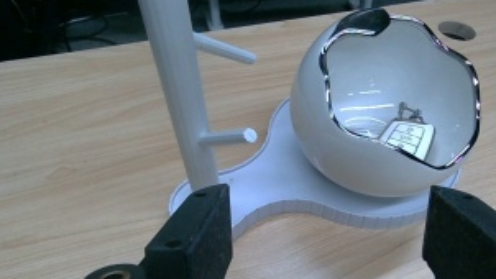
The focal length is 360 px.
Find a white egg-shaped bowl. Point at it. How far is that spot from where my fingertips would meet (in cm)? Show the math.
Where the fingertips would meet: pixel (324, 214), depth: about 11.4 cm
White egg-shaped bowl: pixel (376, 63), depth: about 28.4 cm
Ahead = object depth - fingertip depth = 28.4 - 11.4 = 17.0 cm
Right of the fingertips: about 5.6 cm
Down from the fingertips: about -10.9 cm
Total distance = sqrt(ahead^2 + right^2 + down^2) = sqrt(17.0^2 + 5.6^2 + (-10.9)^2) = 21.0 cm
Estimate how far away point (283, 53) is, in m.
0.411
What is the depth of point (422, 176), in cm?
22.0
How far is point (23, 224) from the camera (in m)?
0.258
